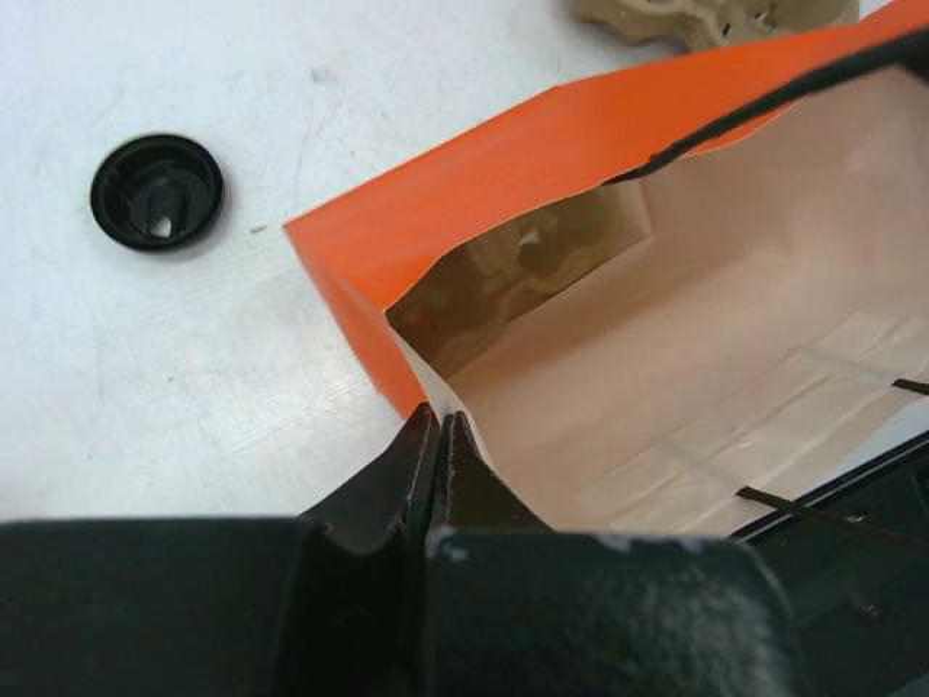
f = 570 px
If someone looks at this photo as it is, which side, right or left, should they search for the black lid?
left
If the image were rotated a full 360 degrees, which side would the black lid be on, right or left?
left
